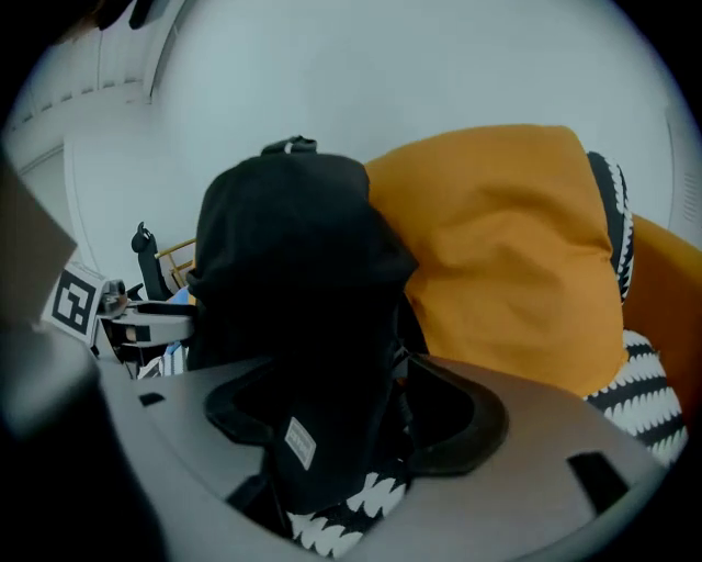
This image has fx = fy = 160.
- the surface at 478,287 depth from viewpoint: 14.5 cm
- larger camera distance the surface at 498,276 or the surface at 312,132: the surface at 312,132
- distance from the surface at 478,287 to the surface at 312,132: 51.7 cm
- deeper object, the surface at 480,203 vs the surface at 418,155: the surface at 418,155
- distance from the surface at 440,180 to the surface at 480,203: 5.0 cm
